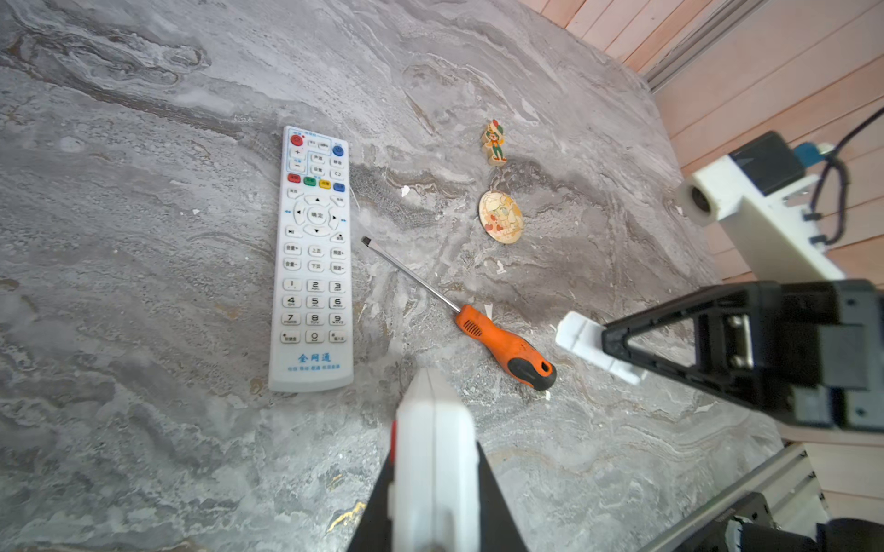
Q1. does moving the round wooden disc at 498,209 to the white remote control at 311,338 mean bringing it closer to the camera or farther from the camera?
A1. closer

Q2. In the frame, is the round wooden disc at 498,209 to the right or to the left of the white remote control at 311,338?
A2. right

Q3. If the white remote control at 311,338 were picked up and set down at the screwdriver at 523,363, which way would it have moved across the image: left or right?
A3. right

